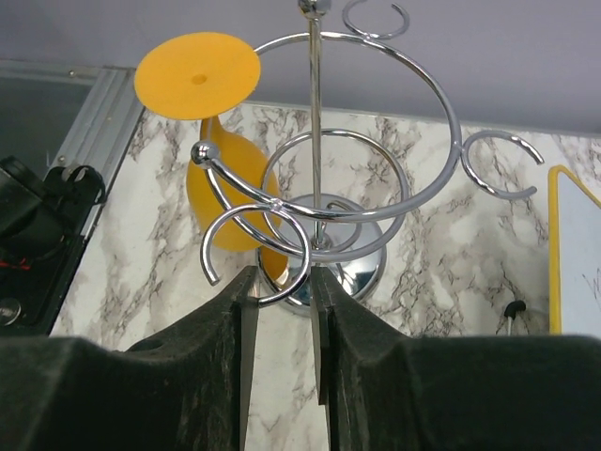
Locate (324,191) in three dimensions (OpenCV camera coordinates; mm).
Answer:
(28, -45, 465)

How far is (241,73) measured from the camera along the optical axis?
0.719 feet

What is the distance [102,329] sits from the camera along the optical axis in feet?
1.291

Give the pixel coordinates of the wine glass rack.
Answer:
(349,266)

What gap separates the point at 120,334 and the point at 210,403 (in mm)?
378

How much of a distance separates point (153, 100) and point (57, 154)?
375 millimetres

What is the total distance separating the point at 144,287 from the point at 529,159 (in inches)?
19.90

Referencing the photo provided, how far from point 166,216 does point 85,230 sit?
0.317ft

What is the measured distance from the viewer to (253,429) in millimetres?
350

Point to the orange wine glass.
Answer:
(218,209)

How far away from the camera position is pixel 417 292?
15.98 inches

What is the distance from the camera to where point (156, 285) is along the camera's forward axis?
1.360 feet

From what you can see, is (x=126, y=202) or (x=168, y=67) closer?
(x=168, y=67)

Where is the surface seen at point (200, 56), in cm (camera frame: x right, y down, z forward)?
(-6.3, -10.5, 22.7)

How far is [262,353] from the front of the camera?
380 millimetres

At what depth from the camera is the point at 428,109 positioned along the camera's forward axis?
541 millimetres

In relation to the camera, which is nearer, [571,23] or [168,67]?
[168,67]

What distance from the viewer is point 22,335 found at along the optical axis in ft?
1.269

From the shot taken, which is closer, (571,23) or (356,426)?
(356,426)
